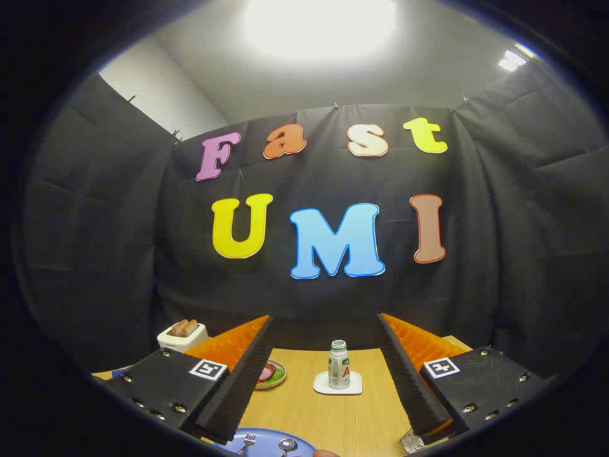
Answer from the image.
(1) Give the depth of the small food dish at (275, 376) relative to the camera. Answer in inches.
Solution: approximately 17.7 inches
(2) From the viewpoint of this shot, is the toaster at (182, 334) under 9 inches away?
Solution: no
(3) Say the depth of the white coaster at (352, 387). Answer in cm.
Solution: approximately 37.7 centimetres
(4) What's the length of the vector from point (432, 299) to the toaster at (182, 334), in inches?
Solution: approximately 32.2 inches
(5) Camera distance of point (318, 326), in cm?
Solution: approximately 64.2 centimetres
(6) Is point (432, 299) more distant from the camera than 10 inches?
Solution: yes
